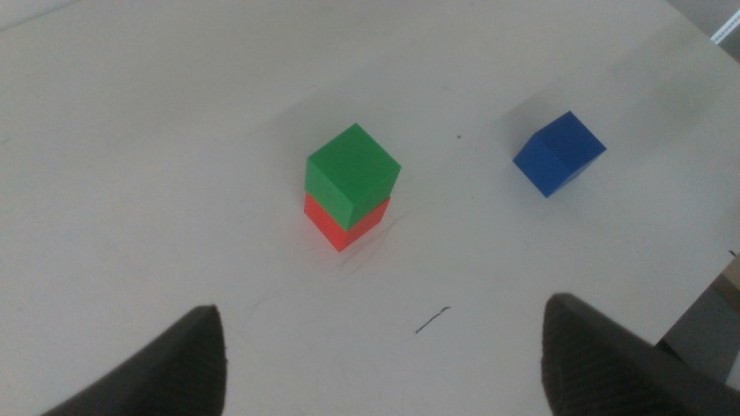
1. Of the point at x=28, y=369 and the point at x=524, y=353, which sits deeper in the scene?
The point at x=524, y=353.
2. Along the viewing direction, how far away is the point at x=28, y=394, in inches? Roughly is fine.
15 inches.
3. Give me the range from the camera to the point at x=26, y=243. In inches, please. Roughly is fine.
17 inches.
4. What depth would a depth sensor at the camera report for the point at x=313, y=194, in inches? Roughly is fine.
16 inches.
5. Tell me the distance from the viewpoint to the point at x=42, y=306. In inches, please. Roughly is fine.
16 inches.
